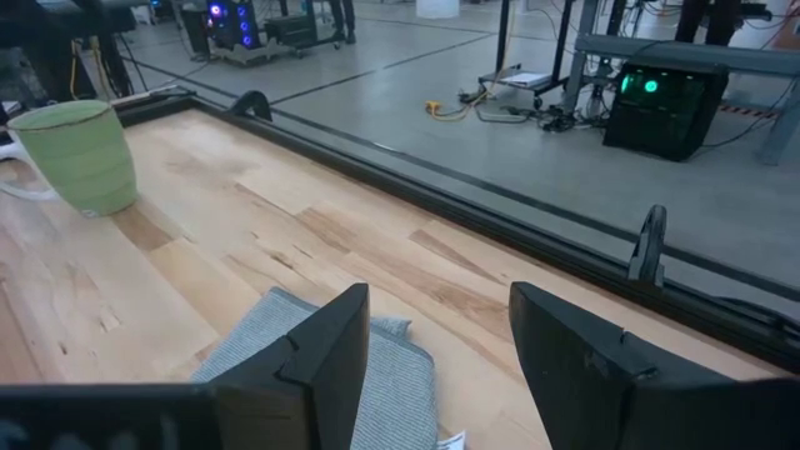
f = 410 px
If the camera turned away from the green mug by mistake, from which edge of the view would the green mug leave, right or left?
A. right B. left
B
Suppose a robot must pull the green mug, not push it, so it lines up with the image centre. Which side of the green mug should the gripper hold, right or left?
A. right B. left
A
